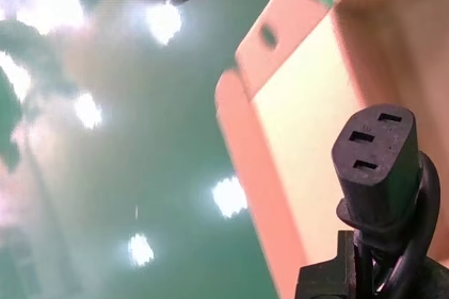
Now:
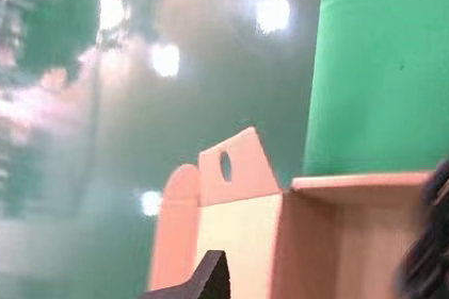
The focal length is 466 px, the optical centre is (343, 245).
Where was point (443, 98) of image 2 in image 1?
out of view
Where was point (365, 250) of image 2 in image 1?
[412, 28]
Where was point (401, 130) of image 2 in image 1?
out of view
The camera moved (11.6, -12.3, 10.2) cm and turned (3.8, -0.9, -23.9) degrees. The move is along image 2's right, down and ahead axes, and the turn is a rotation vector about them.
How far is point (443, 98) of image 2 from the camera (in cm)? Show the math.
In image 1: out of view, so can't triangulate
Depth ≈ 27.6 cm
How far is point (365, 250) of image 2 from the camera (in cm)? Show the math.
In image 1: (412, 28)
Lens distortion: small
Corrected for the turn = (412, 28) rotated by (-3.8, 0.9, 23.9) degrees = (492, 109)
Shift in y = 109 − 250 = -141 px
Pixels from centre = 109 − 245 = -136 px
Depth = (focal length × move down − pixels from centre × move ahead) ÷ shift = (466 × (-12.3) − (-136) × 10.2) ÷ (-141) = (-5731.8 − (-1387.2)) ÷ (-141) = -4344.6 ÷ (-141) = 30.8 cm
